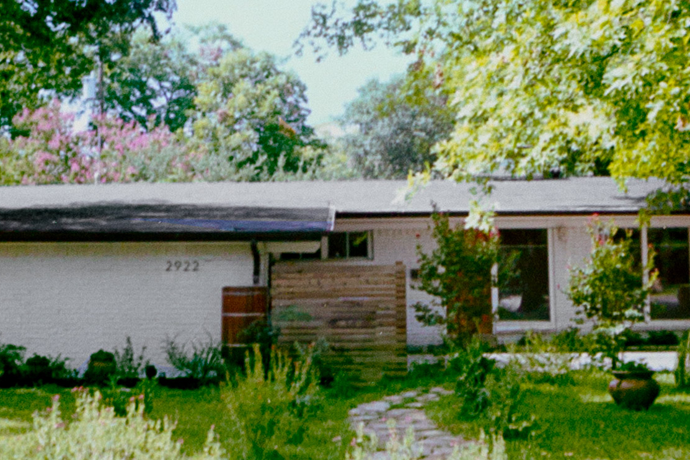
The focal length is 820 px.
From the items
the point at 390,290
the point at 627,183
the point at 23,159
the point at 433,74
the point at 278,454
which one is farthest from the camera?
the point at 23,159

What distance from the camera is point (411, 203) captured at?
55.4 feet

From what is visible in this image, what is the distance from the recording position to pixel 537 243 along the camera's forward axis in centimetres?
1743

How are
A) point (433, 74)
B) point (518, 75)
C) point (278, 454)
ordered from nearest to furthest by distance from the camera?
point (278, 454) → point (518, 75) → point (433, 74)

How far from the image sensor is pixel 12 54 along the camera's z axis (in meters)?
16.0

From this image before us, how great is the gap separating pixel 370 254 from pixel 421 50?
173 inches

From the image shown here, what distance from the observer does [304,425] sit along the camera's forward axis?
7.74m

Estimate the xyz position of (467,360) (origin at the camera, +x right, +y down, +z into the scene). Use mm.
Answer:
(1395, 1495, 9511)

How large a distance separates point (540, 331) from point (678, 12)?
10.2 meters

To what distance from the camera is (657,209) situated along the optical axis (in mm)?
14239

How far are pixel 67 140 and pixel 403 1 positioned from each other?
16.8 metres

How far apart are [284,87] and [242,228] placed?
2752 centimetres

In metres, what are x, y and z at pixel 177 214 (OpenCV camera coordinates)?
(-3.02, -0.29, 14.55)

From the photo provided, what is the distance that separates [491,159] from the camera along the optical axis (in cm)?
1052

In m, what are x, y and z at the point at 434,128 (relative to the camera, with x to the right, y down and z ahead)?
(4.09, -4.69, 38.28)

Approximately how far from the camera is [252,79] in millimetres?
39933

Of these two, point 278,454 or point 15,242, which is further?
point 15,242

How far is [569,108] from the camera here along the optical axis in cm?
1016

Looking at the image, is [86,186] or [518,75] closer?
[518,75]

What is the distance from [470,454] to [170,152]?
24449 millimetres

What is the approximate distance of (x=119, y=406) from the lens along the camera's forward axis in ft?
27.6

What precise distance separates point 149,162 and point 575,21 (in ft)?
70.1

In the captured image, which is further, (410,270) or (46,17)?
(410,270)
